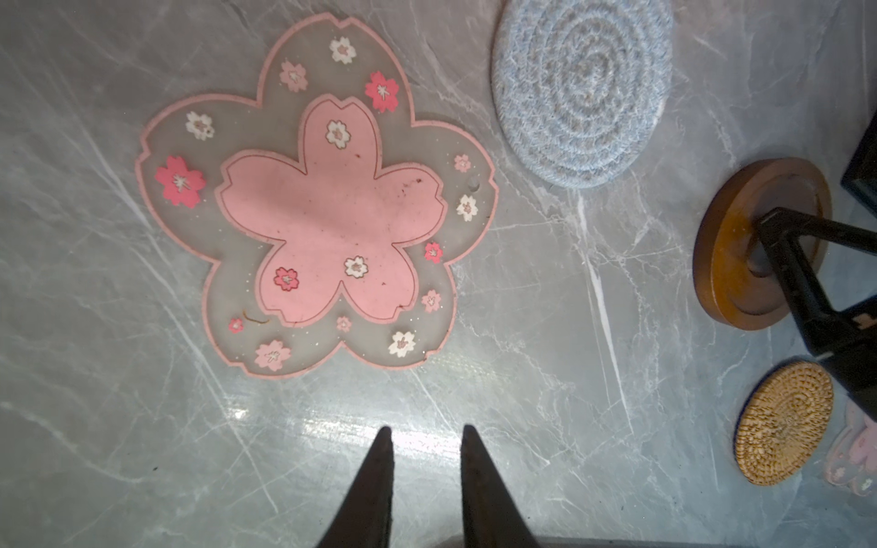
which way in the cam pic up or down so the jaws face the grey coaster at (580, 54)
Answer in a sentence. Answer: The answer is up.
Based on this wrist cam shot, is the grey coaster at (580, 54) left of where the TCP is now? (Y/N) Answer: N.
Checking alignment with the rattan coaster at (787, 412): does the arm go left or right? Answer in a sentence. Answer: The answer is right.
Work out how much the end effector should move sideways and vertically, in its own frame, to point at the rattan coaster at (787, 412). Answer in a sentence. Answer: It's 299 mm right and 127 mm down.
